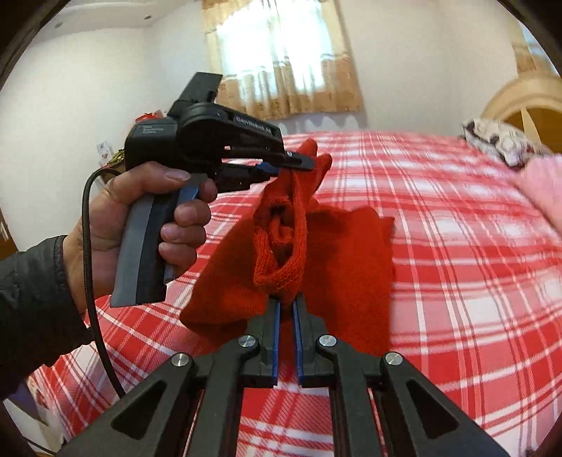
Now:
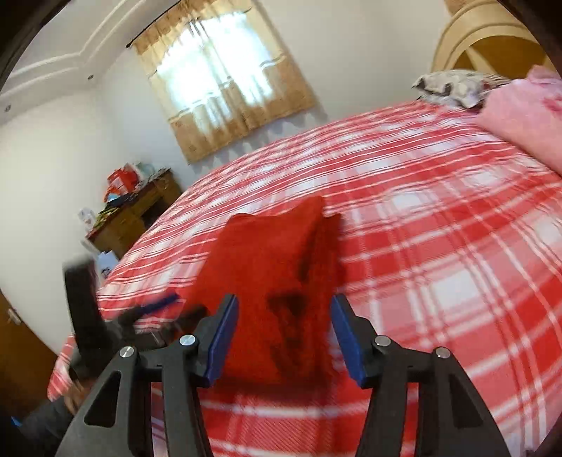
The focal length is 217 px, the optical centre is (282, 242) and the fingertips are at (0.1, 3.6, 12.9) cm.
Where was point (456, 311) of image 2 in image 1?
[482, 326]
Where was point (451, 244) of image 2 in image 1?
[482, 273]
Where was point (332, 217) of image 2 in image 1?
[386, 219]
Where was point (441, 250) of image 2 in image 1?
[474, 276]
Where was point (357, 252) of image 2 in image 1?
[406, 257]
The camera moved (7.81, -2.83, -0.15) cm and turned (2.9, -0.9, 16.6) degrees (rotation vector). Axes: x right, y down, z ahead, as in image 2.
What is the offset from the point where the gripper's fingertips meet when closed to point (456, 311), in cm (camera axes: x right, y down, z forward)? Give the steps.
Same point in image 1: (482, 326)
Lens distortion: too large to triangulate
Depth by eye ≈ 13.4 cm
Right of the camera ≈ 14.9 cm
Down from the camera ≈ 5.9 cm
Offset = (right, down, depth) - fingertips = (14.9, 5.9, 13.4) - (0.1, 3.6, 12.9) = (14.8, 2.3, 0.5) cm
Is that point where the fingertips would close? no
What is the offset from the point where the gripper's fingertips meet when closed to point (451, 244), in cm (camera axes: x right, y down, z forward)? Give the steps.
Same point in image 1: (482, 273)
Lens distortion: too large to triangulate
Depth by eye ≈ 18.8 cm
Right of the camera ≈ 18.9 cm
Down from the camera ≈ 0.2 cm
Offset = (right, down, depth) - fingertips = (18.9, 0.2, 18.8) - (0.1, 3.6, 12.9) = (18.8, -3.4, 5.9) cm
Is that point where the fingertips would close? no
